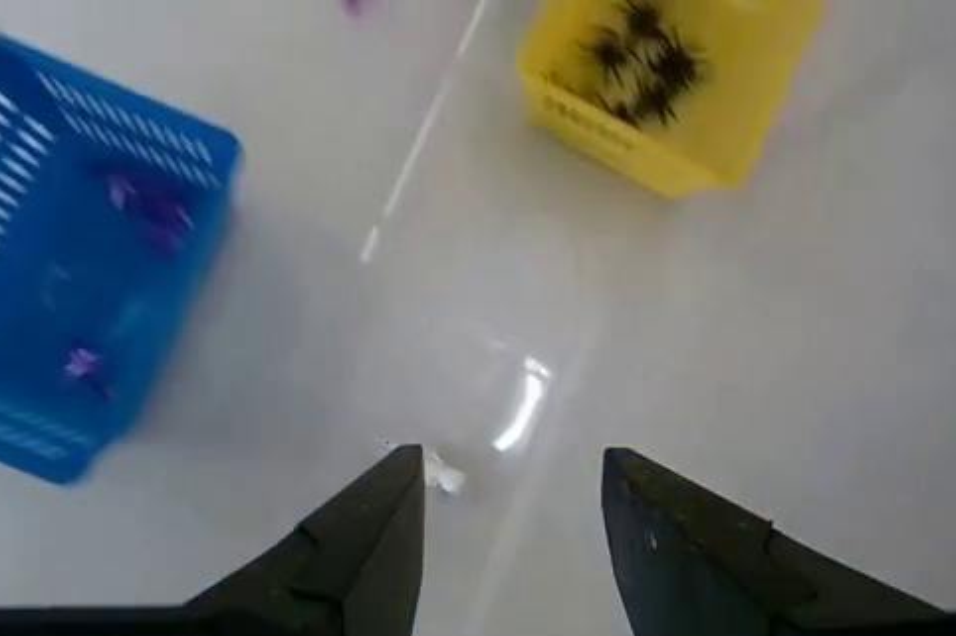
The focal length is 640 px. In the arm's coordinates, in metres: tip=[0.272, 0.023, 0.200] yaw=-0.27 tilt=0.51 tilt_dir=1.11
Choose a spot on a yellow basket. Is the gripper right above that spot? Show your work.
Yellow basket: pixel (718, 111)
Going straight down, the gripper lands at: (435, 466)
Gap right in the image ~ 0.147 m
Gap up in the image ~ 0.183 m
Image right, in the arm's axes = (cos(yaw), sin(yaw)) = (cos(-0.27), sin(-0.27)) = (0.964, -0.267)
Image up, in the arm's axes = (-sin(yaw), cos(yaw)) = (0.267, 0.964)
Move = gap right * image right + gap up * image up = 0.147 * (0.964, -0.267) + 0.183 * (0.267, 0.964) = (0.191, 0.137) m
Goal = tip + move = (0.272, 0.023) + (0.191, 0.137) = (0.463, 0.160) m
Distance to move = sqrt(0.191**2 + 0.137**2) = 0.235 m
Lined up (within 0.02 m)? 0.235 >= 0.02, so no
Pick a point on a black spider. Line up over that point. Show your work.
Black spider: pixel (607, 52)
Going straight down, the gripper lands at: (435, 466)
Gap right in the image ~ 0.090 m
Gap up in the image ~ 0.216 m
Image right, in the arm's axes = (cos(yaw), sin(yaw)) = (cos(-0.27), sin(-0.27)) = (0.964, -0.267)
Image up, in the arm's axes = (-sin(yaw), cos(yaw)) = (0.267, 0.964)
Move = gap right * image right + gap up * image up = 0.090 * (0.964, -0.267) + 0.216 * (0.267, 0.964) = (0.144, 0.184) m
Goal = tip + move = (0.272, 0.023) + (0.144, 0.184) = (0.416, 0.207) m
Distance to move = sqrt(0.144**2 + 0.184**2) = 0.234 m
Lined up already (within 0.02 m)? 0.234 >= 0.02, so no
